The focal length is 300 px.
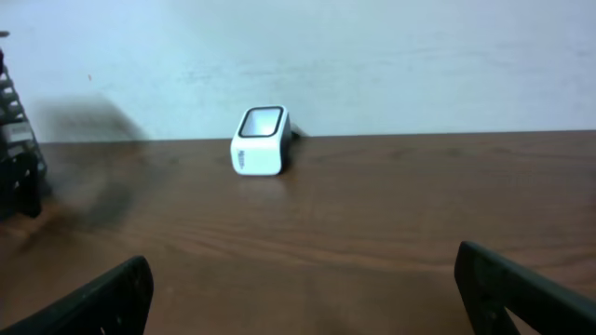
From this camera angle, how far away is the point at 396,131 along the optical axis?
585 millimetres

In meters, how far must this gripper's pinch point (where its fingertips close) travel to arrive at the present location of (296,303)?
0.219

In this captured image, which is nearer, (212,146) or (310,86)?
(310,86)

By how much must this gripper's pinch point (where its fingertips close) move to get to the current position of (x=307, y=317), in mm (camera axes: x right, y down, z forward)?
(12, 104, 181)

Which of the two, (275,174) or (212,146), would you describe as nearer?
(275,174)

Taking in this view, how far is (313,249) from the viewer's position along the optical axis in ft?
1.148

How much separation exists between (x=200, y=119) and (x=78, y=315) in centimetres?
64.0

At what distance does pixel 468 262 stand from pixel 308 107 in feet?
1.740

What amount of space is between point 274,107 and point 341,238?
0.910 feet

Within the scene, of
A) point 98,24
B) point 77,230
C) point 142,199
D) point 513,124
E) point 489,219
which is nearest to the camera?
point 489,219

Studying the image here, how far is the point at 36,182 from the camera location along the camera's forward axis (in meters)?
0.362

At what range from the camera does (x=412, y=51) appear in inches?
19.86

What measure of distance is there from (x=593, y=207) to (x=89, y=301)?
1.595 feet

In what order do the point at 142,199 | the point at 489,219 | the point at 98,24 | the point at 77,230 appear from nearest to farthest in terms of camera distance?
the point at 489,219 < the point at 77,230 < the point at 142,199 < the point at 98,24

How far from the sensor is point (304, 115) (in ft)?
1.994

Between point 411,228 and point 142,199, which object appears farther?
point 142,199

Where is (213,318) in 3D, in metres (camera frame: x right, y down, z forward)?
(-0.078, 0.145, 0.286)

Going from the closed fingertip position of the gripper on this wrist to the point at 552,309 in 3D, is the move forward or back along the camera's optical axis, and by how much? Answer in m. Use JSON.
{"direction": "back", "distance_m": 0.035}

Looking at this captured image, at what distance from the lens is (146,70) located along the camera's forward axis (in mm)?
637

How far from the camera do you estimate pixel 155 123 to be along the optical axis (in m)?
0.703

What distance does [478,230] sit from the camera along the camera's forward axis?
13.50 inches

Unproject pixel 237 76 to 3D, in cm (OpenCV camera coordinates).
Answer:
(-11.5, -17.7, 59.7)

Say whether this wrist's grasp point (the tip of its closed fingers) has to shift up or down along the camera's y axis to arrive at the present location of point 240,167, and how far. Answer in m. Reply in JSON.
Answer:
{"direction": "up", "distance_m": 0.034}

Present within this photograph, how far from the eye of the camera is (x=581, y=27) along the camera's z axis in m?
0.443

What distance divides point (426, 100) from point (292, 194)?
0.984 ft

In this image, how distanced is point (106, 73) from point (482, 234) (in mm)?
764

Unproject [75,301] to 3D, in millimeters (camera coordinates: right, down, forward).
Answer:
(-50, 31, 68)
